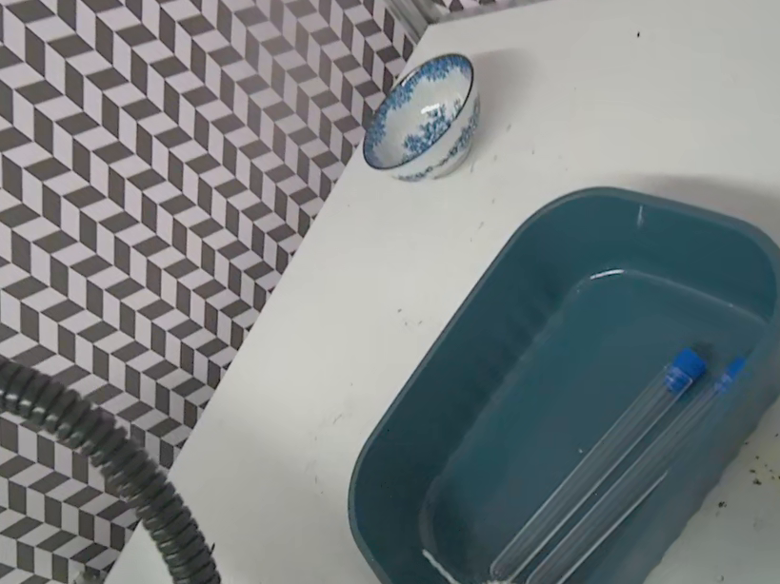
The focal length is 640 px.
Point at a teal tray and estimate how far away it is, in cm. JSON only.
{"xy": [776, 288], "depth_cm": 30.0}
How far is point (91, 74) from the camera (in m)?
0.587
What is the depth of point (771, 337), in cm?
27.5
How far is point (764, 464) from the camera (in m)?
0.306
